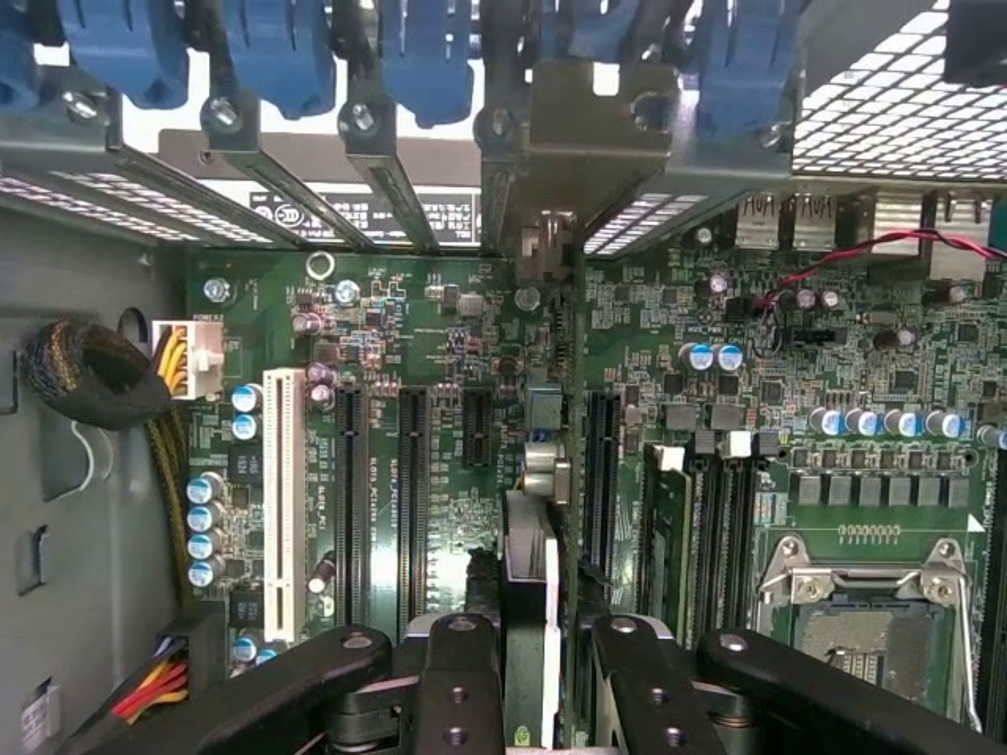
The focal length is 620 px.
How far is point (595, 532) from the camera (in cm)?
20.3
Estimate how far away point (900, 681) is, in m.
0.21
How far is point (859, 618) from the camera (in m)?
0.21
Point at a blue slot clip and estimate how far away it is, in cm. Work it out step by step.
Location: (424, 55)
Edge pixels: (383, 65), (468, 62)
Size in the image = √((468 - 383)² + (65 - 62)²) = 85 px
True size ≈ 1.1 cm
Depth = focal length · true size / size in the image = 620 · 1.1 / 85 = 8.0 cm
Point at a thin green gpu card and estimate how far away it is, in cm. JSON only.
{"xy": [532, 606], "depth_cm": 12.2}
